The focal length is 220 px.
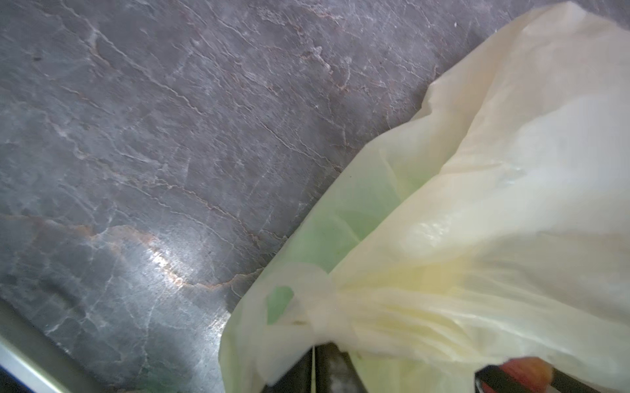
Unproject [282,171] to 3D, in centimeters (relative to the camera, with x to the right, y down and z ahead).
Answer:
(-2.2, -1.1, 15.5)

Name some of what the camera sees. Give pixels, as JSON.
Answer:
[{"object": "red fruit", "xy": [525, 369]}]

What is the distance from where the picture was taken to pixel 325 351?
0.066 metres

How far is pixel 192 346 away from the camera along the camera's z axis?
0.134 m

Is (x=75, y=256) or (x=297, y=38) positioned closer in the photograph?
(x=75, y=256)

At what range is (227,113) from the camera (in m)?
0.147

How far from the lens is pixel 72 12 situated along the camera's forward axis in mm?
126

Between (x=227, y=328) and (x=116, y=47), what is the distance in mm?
175

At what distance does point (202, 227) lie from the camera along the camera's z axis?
0.139 m

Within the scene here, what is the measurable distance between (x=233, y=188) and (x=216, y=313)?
75 mm

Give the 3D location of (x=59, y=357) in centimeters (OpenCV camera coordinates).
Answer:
(-13.5, 8.4, 11.6)

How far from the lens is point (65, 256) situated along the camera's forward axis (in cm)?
11.9

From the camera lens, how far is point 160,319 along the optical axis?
0.428ft

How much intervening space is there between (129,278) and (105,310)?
0.74 inches

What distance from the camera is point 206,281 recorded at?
13.8 centimetres

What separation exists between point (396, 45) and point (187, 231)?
212mm

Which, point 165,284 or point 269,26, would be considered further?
point 269,26

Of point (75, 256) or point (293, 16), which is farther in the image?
point (293, 16)
